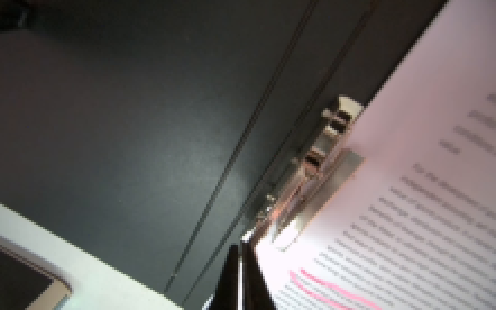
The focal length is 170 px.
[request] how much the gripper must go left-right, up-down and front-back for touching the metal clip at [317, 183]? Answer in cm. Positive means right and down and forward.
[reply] [4.2, -3.3, 1.3]
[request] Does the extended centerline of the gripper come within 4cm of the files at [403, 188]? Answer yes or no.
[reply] No.
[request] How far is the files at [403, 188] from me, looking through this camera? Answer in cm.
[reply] 8.5
